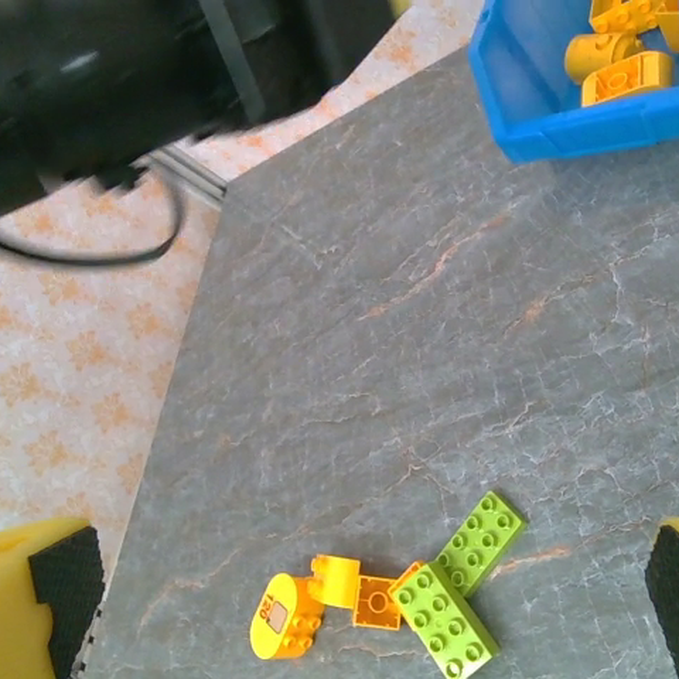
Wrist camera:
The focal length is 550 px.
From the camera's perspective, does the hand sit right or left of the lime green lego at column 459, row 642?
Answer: left
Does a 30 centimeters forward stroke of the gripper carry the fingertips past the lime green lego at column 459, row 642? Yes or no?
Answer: yes
